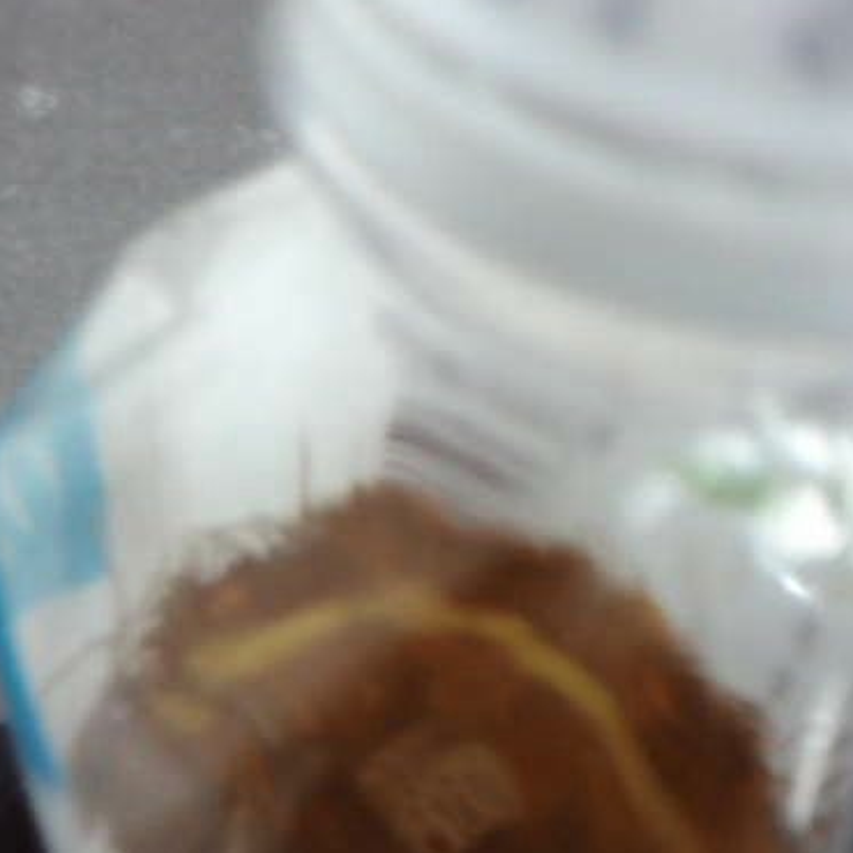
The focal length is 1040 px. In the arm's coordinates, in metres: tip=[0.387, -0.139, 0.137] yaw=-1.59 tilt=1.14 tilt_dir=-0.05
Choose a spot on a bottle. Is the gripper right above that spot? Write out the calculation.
Bottle: pixel (501, 552)
Going straight down, the gripper lands at: (394, 809)
Error right in the picture: about 0.037 m
Error up in the picture: about 0.125 m
Picture right, in the arm's axes = (cos(yaw), sin(yaw)) = (cos(-1.59), sin(-1.59)) = (-0.019, -1.000)
Picture up, in the arm's axes = (-sin(yaw), cos(yaw)) = (1.000, -0.019)
Move = error right * picture right + error up * picture up = 0.037 * (-0.019, -1.000) + 0.125 * (1.000, -0.019) = (0.124, -0.039) m
Target = tip + move = (0.387, -0.139) + (0.124, -0.039) = (0.511, -0.178) m
Length of the move = sqrt(0.124^2 + (-0.039)^2) = 0.130 m
Lined up (within 0.02 m)? 0.130 >= 0.02, so no
